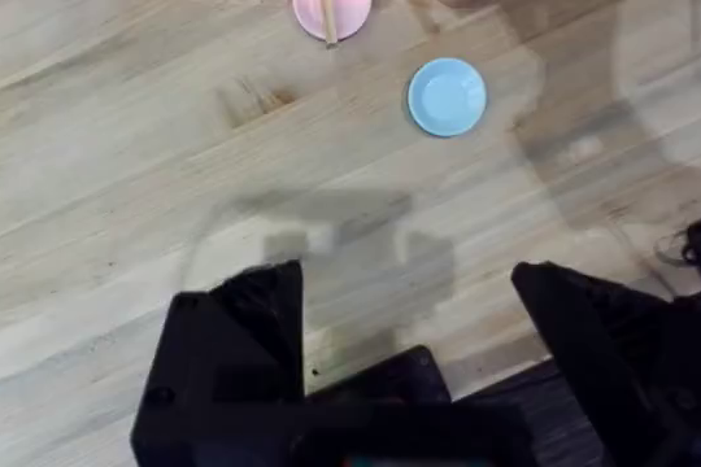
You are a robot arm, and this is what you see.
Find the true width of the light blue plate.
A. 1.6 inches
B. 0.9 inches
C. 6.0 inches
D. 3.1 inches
D.
